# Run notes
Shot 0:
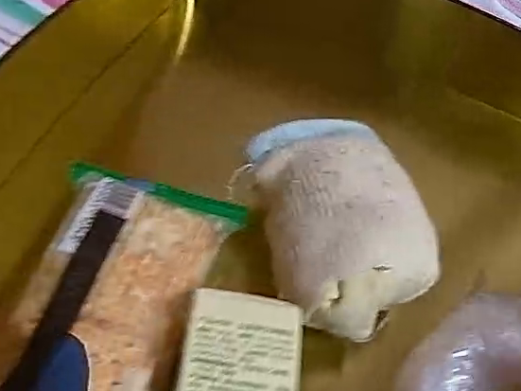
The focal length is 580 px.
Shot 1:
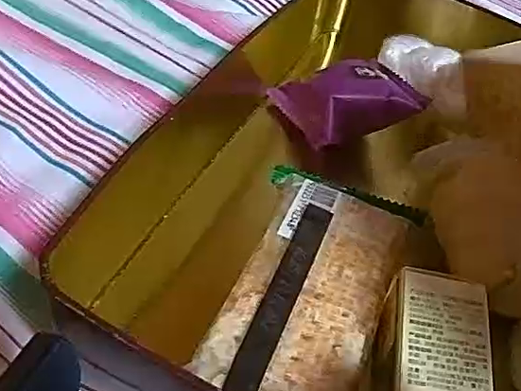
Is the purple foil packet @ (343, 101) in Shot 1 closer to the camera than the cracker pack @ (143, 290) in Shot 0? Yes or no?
No

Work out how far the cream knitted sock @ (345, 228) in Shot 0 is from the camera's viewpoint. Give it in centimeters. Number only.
17.3

